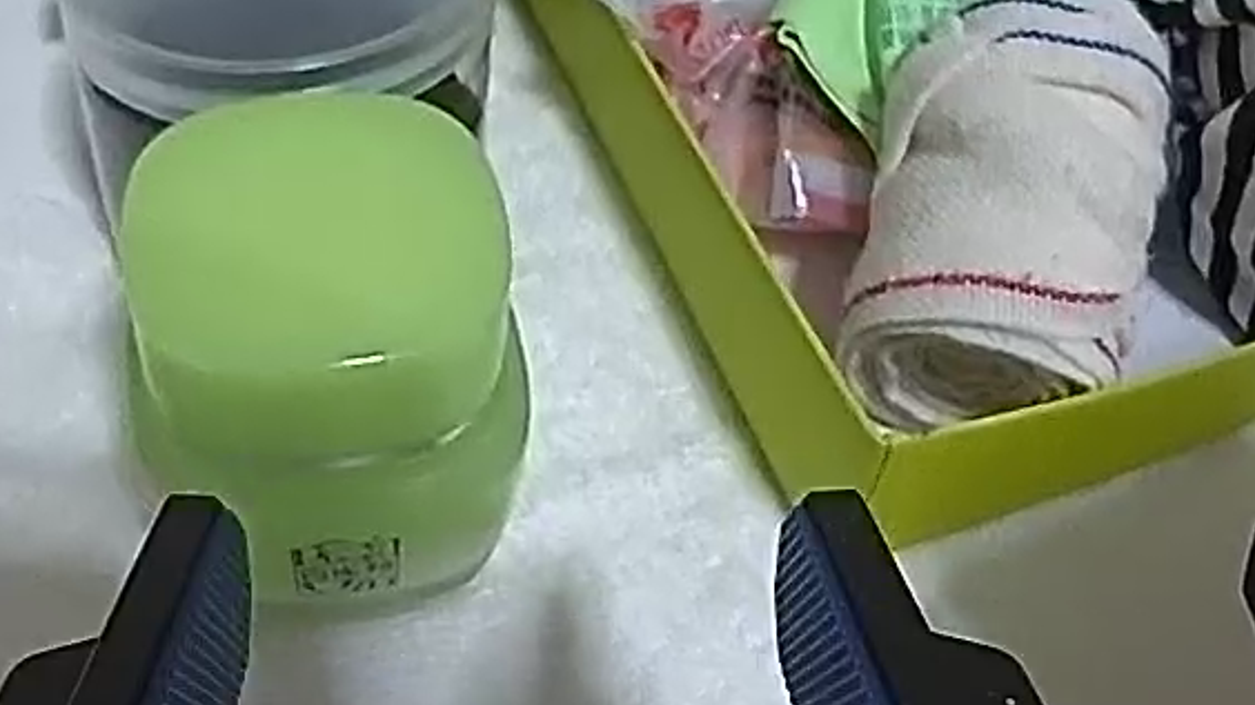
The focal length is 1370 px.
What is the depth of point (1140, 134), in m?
0.199
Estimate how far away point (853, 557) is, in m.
0.105
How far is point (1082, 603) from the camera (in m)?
0.192
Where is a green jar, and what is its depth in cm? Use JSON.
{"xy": [319, 316], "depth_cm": 15.4}
